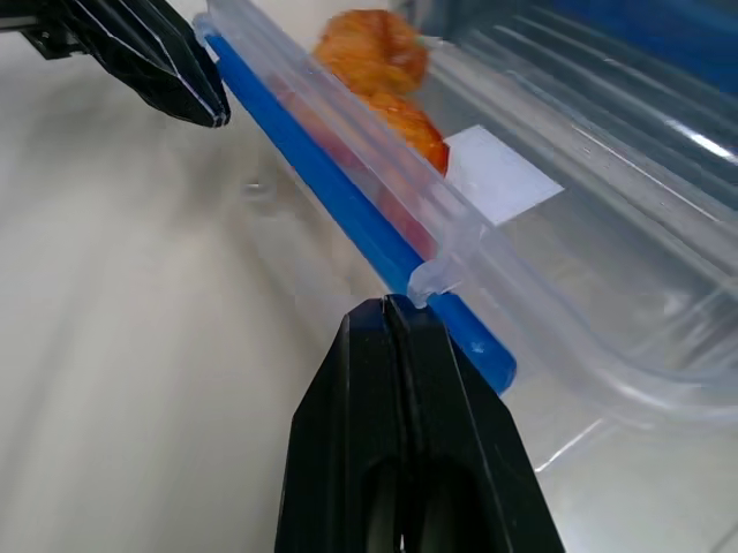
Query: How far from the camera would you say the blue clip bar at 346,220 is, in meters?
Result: Looks like 0.11 meters.
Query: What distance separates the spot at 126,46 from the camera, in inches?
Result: The camera is 6 inches from the spot at 126,46.
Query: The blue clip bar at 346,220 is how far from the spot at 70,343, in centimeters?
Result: Best guess: 13 centimeters.
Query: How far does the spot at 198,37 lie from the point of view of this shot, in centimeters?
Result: It's about 16 centimeters away.
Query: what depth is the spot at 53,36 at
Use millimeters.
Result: I'd estimate 168 millimeters.
